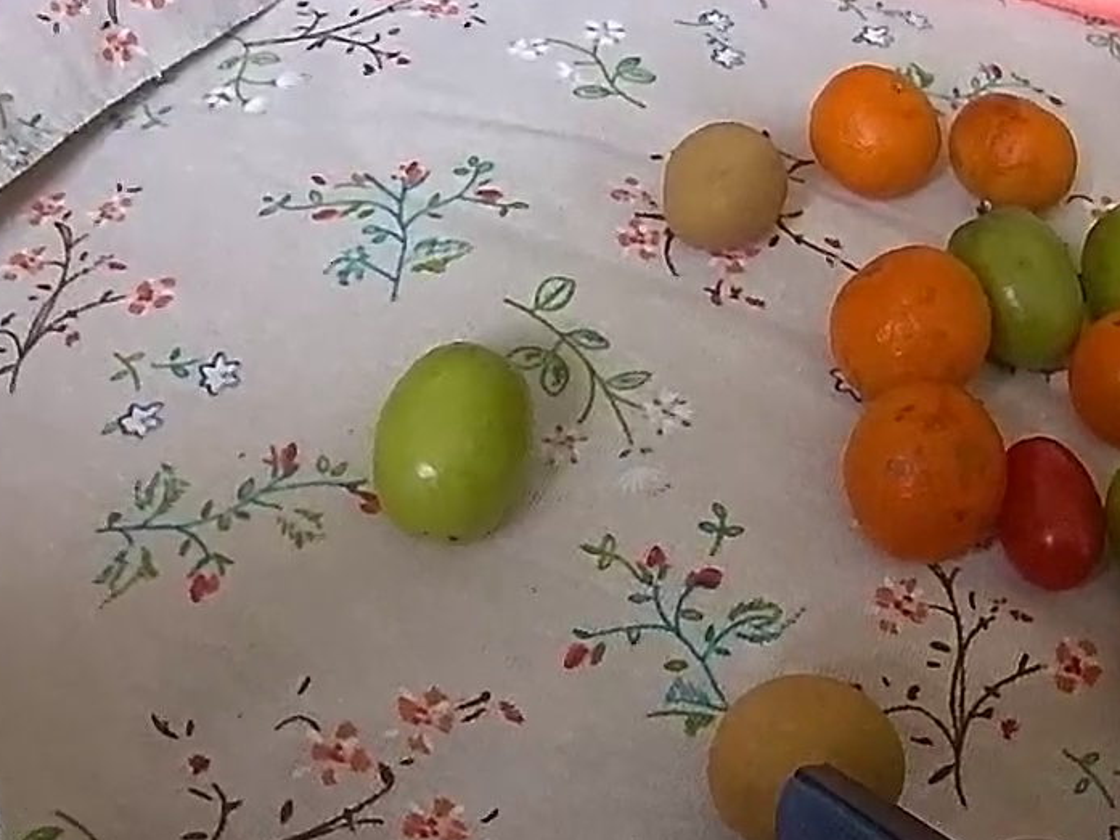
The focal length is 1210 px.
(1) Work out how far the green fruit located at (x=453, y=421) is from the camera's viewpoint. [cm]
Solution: Roughly 20.5 centimeters.
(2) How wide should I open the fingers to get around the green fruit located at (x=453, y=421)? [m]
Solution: The green fruit located at (x=453, y=421): about 0.027 meters.
